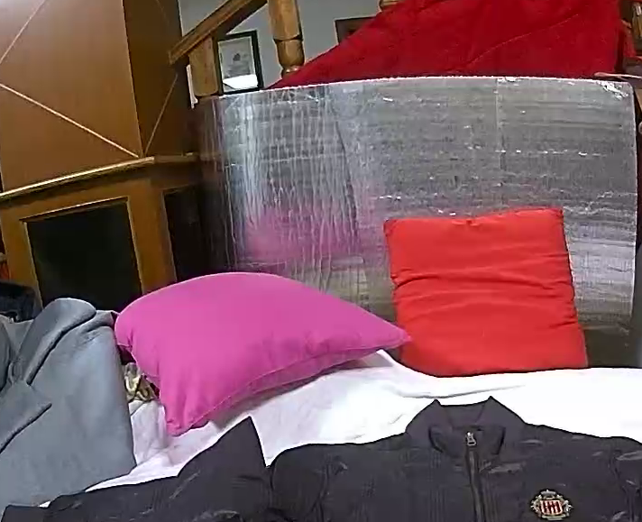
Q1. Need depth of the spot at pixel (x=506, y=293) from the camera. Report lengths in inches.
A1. approx. 44.0 in

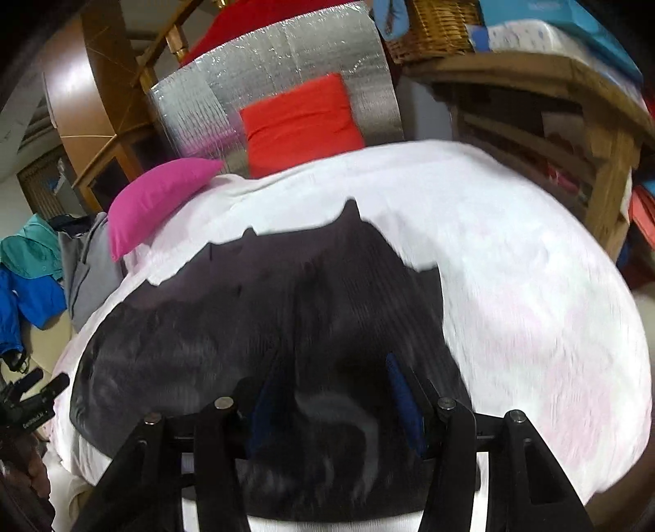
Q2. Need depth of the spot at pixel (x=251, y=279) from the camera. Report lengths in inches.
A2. approx. 9.4 in

